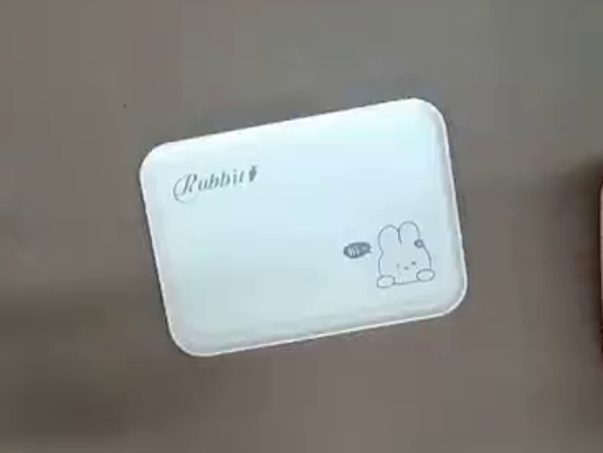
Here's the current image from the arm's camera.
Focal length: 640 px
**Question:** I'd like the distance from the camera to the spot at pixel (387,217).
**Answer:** 659 mm

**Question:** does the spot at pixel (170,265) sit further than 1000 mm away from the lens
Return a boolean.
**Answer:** false

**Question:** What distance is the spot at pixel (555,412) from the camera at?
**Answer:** 694 mm

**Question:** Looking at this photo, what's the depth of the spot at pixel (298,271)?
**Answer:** 656 mm

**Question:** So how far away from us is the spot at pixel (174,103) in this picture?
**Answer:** 633 mm

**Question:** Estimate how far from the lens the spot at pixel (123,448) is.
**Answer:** 658 mm

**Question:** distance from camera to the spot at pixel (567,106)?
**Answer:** 666 mm

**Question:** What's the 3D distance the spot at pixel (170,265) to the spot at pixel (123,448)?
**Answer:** 206 mm

